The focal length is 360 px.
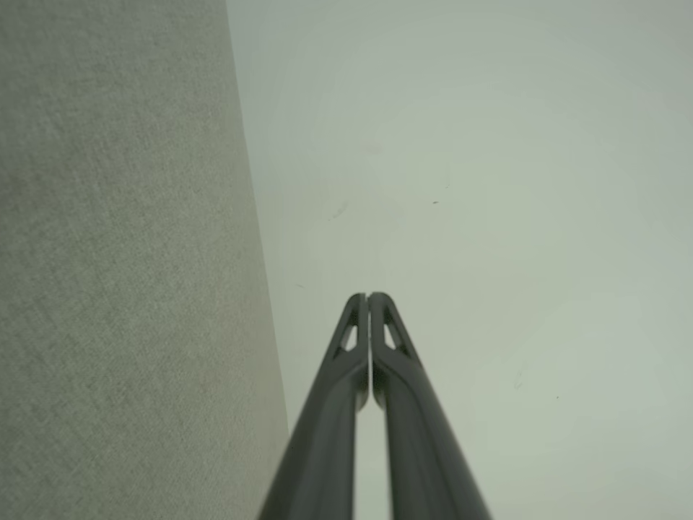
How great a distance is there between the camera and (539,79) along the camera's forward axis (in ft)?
1.480

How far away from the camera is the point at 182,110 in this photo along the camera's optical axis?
210 mm

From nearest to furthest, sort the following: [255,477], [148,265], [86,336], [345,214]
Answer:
[86,336] < [148,265] < [255,477] < [345,214]

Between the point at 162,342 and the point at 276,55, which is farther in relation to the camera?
the point at 276,55

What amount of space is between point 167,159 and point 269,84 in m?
0.363

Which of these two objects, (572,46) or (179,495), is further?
(572,46)

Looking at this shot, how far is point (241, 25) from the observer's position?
465 mm

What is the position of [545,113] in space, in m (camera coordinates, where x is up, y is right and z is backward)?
(0.203, 0.275, -0.469)

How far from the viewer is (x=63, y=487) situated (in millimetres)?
141

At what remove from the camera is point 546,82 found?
0.451m

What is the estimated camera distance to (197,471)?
0.823 feet

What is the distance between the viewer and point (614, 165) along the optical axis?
477 millimetres

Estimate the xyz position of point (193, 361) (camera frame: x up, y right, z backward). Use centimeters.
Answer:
(-6.6, -10.0, -23.6)

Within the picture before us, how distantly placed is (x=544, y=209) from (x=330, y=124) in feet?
1.144

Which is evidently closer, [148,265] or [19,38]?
[19,38]

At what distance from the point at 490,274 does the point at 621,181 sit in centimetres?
23.1

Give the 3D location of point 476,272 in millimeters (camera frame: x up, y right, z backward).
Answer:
(-20, 217, -584)

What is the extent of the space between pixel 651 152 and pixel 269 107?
1.801 feet

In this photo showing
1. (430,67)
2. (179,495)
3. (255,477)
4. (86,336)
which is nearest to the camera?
(86,336)

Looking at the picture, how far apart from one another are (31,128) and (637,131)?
2.043ft

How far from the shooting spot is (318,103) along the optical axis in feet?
1.672

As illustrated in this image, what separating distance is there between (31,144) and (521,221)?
0.568 meters

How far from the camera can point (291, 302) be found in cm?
71.5
